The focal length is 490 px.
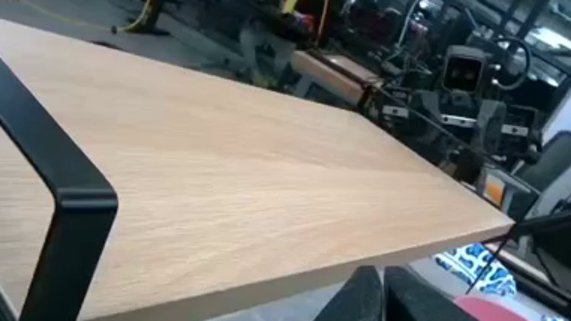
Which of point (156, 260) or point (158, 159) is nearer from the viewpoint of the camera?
point (156, 260)

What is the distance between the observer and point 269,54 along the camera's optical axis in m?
3.730

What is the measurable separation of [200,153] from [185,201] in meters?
0.051

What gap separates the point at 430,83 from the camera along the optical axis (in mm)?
597

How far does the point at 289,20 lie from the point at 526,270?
311.0cm

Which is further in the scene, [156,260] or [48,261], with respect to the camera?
[156,260]

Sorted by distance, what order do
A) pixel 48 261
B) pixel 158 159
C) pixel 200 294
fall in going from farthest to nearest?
1. pixel 158 159
2. pixel 200 294
3. pixel 48 261

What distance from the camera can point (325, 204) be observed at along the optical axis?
23.7cm

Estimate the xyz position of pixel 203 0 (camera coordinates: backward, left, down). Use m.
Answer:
(-3.853, 0.604, -1.191)

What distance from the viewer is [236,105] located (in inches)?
12.72

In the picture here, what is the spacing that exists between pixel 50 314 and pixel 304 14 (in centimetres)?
366.3

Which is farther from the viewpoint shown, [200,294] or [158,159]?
[158,159]

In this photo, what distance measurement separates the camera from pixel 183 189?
18.3cm

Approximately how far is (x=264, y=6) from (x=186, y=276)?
373.4cm

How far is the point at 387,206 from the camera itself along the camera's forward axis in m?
0.281

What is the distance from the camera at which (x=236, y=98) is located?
0.343m

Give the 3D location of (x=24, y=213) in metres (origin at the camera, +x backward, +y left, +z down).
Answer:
(-0.121, 0.062, 0.013)

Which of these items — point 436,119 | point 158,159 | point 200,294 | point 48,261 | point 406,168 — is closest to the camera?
point 48,261

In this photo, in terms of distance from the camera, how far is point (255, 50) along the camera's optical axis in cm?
376.2

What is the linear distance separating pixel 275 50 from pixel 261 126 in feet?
11.451

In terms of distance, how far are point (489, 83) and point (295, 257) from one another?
491mm

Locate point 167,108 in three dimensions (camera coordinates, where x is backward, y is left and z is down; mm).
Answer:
(-257, 59, -26)

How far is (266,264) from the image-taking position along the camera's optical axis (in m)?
0.153
